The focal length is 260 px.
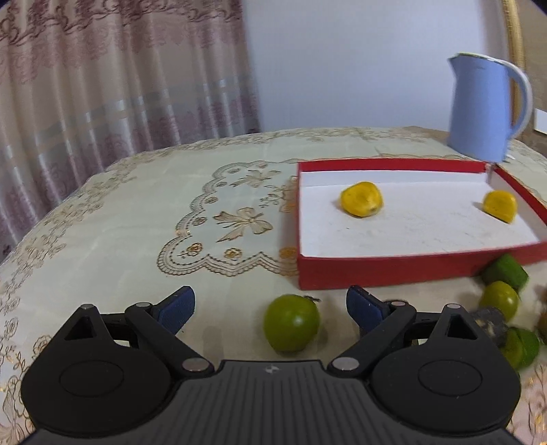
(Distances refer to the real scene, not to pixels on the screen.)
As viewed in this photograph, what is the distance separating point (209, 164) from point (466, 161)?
450 millimetres

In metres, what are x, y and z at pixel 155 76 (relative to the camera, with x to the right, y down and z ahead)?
(-0.442, -0.574, 0.774)

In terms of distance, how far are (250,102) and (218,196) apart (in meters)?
1.116

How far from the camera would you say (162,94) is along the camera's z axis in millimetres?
822

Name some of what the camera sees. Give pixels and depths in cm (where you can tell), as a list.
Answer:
- shallow red box (382,272): 17.2 cm
- round green fruit (291,323): 14.0 cm
- blue kettle (485,106)
- embroidered tablecloth (171,223): 30.4 cm

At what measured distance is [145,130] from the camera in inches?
33.81

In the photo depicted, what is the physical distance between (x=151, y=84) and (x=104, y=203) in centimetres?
66.0

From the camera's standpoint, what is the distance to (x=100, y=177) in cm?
55.0

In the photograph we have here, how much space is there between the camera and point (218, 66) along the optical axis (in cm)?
104.8

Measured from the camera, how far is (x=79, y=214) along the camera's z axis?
373 mm

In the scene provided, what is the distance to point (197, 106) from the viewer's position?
39.11 inches

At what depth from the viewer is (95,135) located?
69.4 cm

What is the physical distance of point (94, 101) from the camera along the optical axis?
64.1 centimetres

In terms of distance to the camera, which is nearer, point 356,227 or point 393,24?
point 356,227

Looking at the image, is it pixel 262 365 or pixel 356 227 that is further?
pixel 356 227

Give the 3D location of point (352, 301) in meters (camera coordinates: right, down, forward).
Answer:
(0.042, 0.039, 0.127)

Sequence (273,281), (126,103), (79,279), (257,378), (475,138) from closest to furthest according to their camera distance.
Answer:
1. (257,378)
2. (273,281)
3. (79,279)
4. (475,138)
5. (126,103)

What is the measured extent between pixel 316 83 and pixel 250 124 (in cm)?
43.3
